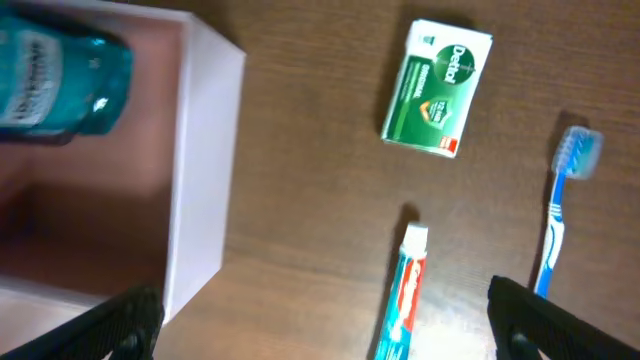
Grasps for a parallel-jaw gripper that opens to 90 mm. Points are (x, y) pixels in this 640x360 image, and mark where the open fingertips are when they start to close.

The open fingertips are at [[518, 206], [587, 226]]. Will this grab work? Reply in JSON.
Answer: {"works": true}

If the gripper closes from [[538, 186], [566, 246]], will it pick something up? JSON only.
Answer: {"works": false, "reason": "slips"}

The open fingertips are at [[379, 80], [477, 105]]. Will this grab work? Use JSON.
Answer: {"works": true}

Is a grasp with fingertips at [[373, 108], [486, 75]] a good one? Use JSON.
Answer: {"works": true}

